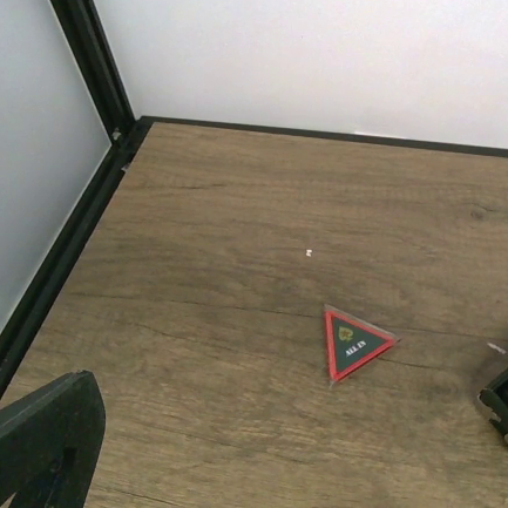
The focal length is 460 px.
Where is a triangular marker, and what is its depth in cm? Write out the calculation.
Location: (356, 340)
Edge pixels: (327, 343), (395, 338)
Size in pixels = √((395 − 327)² + (343 − 338)²) = 68 px
Actual size ≈ 5.6 cm
Depth = focal length × actual size ÷ size in pixels = 460 × 5.6 ÷ 68 = 37.9 cm
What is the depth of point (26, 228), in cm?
45.9
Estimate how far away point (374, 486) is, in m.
0.315
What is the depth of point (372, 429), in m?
0.338
